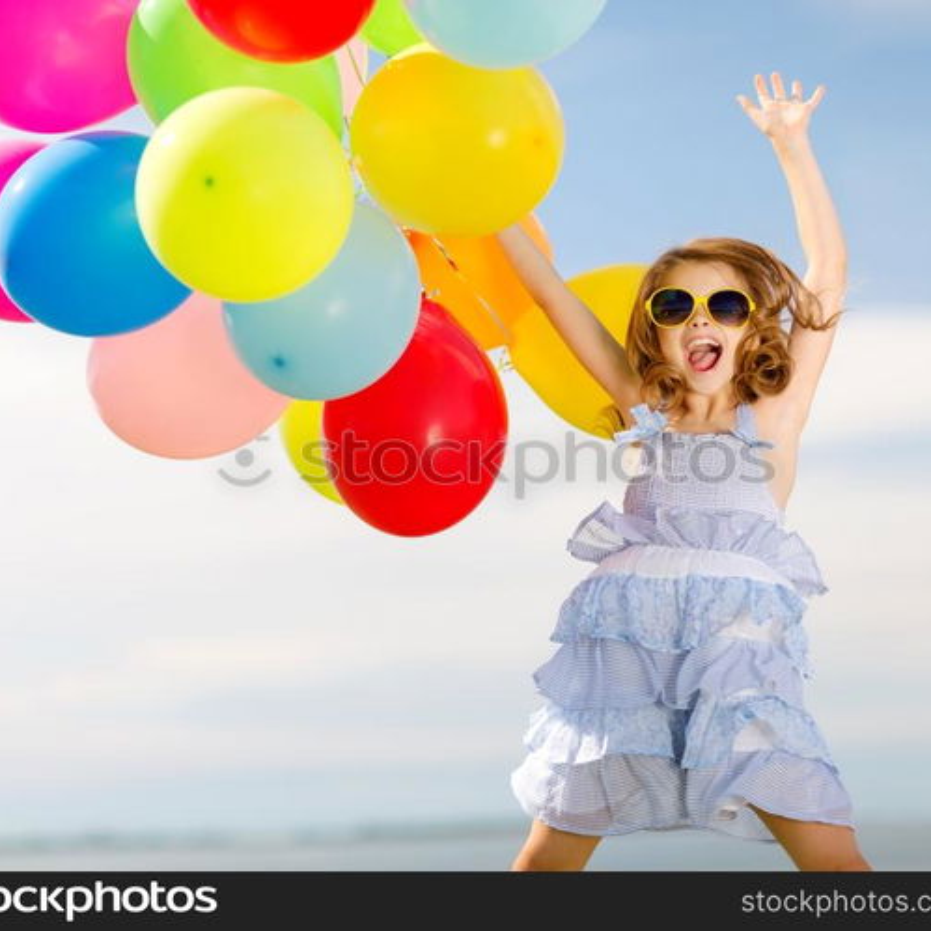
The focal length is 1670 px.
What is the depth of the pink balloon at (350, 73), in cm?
384.8
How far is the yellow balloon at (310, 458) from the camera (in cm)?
405.1
